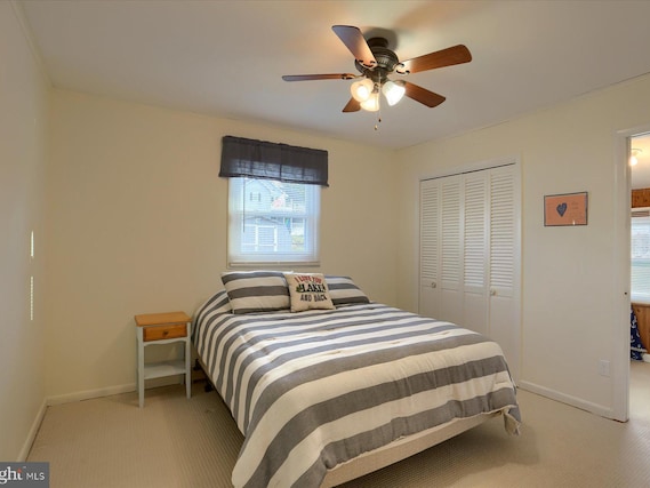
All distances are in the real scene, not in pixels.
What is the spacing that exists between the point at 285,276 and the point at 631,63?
2.87 metres

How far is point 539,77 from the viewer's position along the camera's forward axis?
2462 millimetres

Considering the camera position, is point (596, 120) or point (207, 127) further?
point (207, 127)

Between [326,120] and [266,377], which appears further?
[326,120]

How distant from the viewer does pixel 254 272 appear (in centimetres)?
316

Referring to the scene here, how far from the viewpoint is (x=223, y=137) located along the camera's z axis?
342 cm

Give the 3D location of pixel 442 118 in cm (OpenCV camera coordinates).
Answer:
(108, -115, 330)

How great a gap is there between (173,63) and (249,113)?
946 mm

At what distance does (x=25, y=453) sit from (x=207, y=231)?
1.92 meters

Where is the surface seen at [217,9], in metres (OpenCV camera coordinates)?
(-0.54, -1.18, 1.85)

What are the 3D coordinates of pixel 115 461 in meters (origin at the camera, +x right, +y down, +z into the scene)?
(-1.19, 1.24, 2.11)

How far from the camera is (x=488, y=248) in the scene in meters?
3.43

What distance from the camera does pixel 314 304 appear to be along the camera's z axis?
3.03 meters

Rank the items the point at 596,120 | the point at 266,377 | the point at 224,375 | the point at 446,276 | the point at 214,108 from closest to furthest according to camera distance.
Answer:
1. the point at 266,377
2. the point at 224,375
3. the point at 596,120
4. the point at 214,108
5. the point at 446,276

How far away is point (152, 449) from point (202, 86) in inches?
97.2

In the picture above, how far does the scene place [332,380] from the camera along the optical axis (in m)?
1.68

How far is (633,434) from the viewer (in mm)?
2352

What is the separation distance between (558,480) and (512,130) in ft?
8.85

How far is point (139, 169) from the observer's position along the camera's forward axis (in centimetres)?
312

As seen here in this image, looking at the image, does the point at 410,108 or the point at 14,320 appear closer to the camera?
the point at 14,320

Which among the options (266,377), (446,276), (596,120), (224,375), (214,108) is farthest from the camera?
(446,276)

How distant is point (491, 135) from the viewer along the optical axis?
11.2 ft

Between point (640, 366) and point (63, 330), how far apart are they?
558 cm
